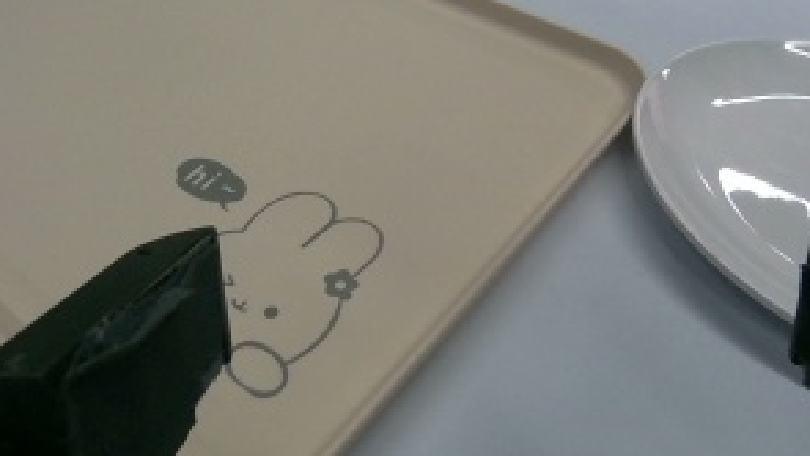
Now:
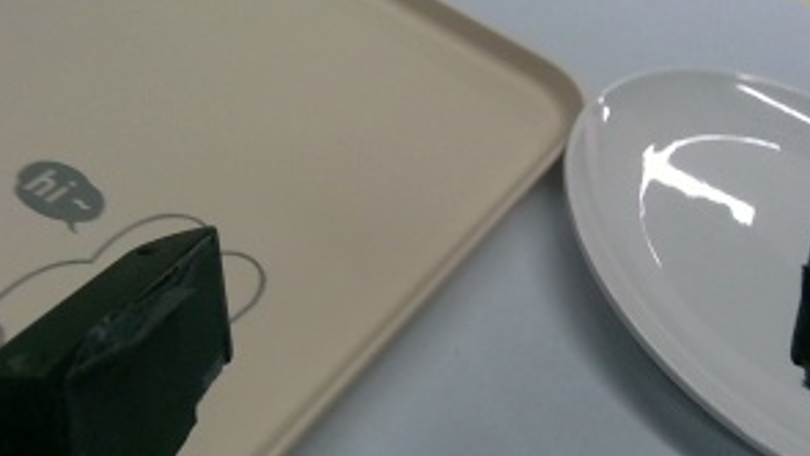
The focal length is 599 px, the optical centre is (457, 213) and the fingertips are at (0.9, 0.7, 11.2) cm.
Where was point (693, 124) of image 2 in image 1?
[753, 87]
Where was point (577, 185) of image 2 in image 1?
[646, 143]
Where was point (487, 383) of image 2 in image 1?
[579, 312]
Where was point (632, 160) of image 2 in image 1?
[697, 121]
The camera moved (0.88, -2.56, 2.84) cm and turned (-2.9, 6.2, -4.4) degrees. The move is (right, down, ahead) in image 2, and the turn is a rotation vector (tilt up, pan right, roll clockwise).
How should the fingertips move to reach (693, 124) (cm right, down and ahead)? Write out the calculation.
Same point in image 1: (753, 87)
Lens distortion: small
Corrected for the turn = (753, 87) rotated by (2.9, -6.2, 4.4) degrees = (688, 82)
Disparity in y = 82 − 124 = -42 px
Pixels from centre = 82 − 213 = -131 px
Depth = (focal length × move down − pixels from centre × move ahead) ÷ disparity = (599 × (-2.56) − (-131) × 2.84) ÷ (-42) = (-1533.44 − (-372.04)) ÷ (-42) = -1161.4 ÷ (-42) = 27.7 cm
Right of the camera = (x − centre x) × depth ÷ focal length = (693 − 457) × 27.7 ÷ 599 = 10.9 cm
Down from the camera = (y − centre y) × depth ÷ focal length = (124 − 213) × 27.7 ÷ 599 = -4.1 cm
From the fingertips = (right, down, depth) − fingertips = (10.9, -4.1, 27.7) − (0.9, 0.7, 11.2) = (10.0, -4.8, 16.5) cm
Between the fingers? no
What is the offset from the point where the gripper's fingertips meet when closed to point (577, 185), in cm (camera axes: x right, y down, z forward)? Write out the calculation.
Same point in image 1: (646, 143)
Lens distortion: small
Corrected for the turn = (646, 143) rotated by (2.9, -6.2, 4.4) degrees = (584, 126)
Disparity in y = 126 − 185 = -59 px
Pixels from centre = 126 − 213 = -87 px
Depth = (focal length × move down − pixels from centre × move ahead) ÷ disparity = (599 × (-2.56) − (-87) × 2.84) ÷ (-59) = (-1533.44 − (-247.08)) ÷ (-59) = -1286.36 ÷ (-59) = 21.8 cm
Right of the camera = (x − centre x) × depth ÷ focal length = (577 − 457) × 21.8 ÷ 599 = 4.4 cm
Down from the camera = (y − centre y) × depth ÷ focal length = (185 − 213) × 21.8 ÷ 599 = -1.0 cm
From the fingertips = (right, down, depth) − fingertips = (4.4, -1.0, 21.8) − (0.9, 0.7, 11.2) = (3.5, -1.7, 10.6) cm
Between the fingers? no
